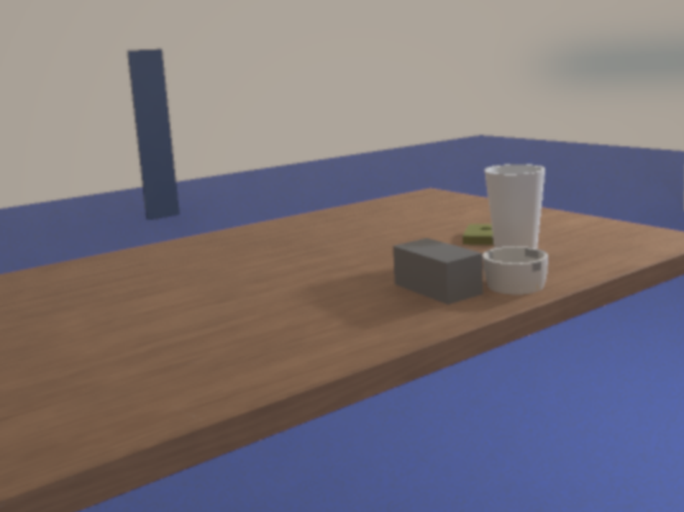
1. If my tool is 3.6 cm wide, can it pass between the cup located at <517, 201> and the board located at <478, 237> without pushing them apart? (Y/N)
N.
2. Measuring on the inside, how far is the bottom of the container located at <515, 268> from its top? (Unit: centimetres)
3.2
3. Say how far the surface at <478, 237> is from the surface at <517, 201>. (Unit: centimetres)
11.1
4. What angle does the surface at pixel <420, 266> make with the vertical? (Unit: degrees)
0
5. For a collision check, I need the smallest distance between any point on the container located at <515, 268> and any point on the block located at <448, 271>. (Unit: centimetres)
1.1
